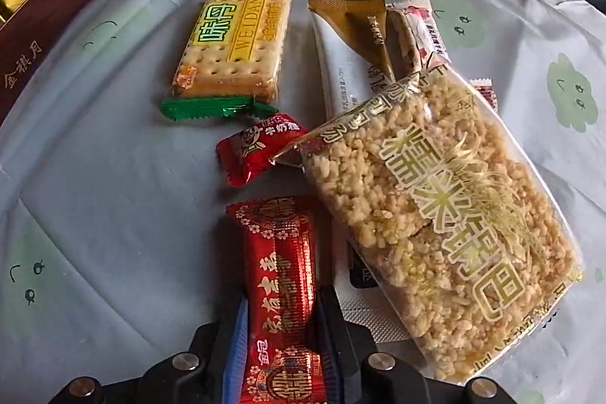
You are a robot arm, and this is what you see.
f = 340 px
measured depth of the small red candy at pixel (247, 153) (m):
0.136
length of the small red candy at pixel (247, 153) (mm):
37
